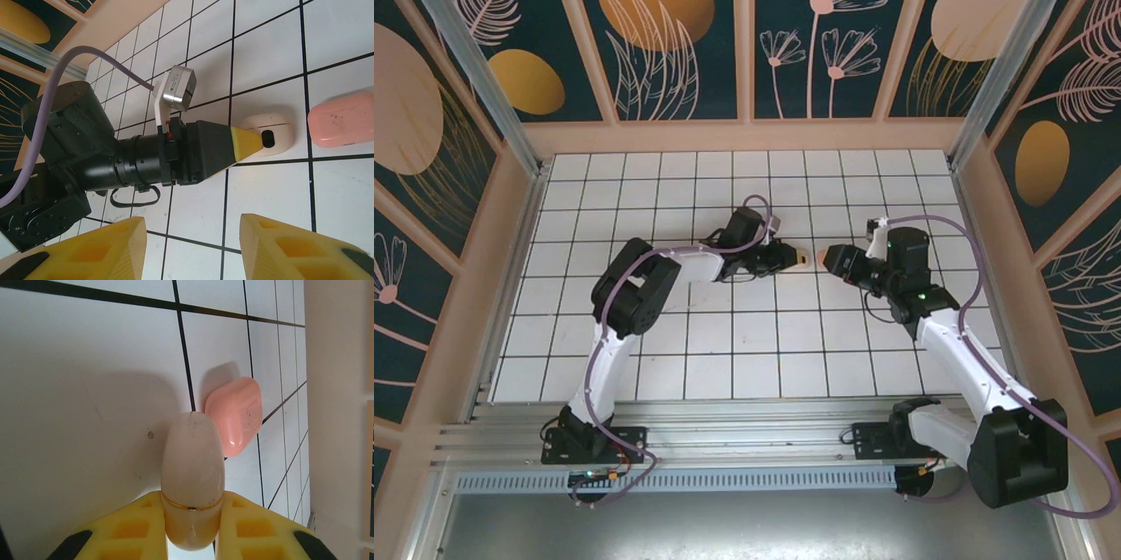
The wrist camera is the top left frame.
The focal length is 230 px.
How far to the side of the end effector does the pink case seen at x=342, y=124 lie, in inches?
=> 5.4 inches to the right
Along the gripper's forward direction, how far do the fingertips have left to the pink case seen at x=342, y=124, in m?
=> about 0.121 metres
